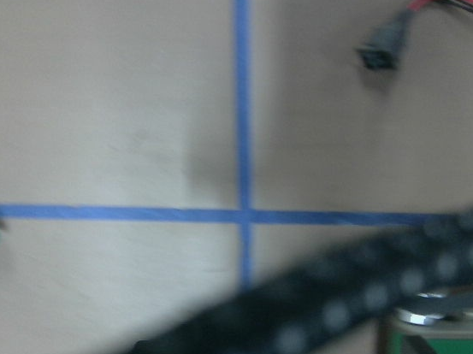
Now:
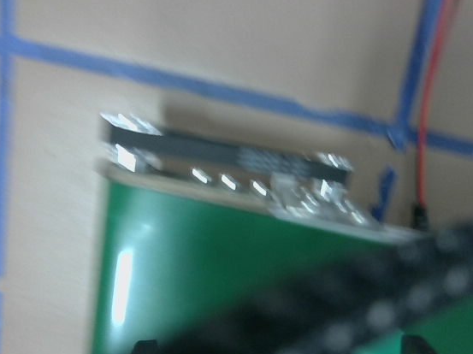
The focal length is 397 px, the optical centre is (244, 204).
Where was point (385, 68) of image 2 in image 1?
out of view
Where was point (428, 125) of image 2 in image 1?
out of view
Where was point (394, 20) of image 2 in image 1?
out of view
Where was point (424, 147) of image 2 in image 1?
out of view
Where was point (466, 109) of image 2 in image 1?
out of view
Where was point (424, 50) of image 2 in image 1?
out of view
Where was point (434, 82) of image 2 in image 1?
out of view
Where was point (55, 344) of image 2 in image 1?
out of view
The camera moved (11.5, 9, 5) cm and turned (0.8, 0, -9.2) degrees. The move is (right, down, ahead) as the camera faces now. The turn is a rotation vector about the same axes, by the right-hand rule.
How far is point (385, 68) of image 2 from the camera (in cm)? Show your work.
In image 1: out of view, so can't triangulate
Depth ≈ 23.3 cm
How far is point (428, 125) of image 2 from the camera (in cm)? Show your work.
In image 1: out of view, so can't triangulate
Depth ≈ 24.1 cm
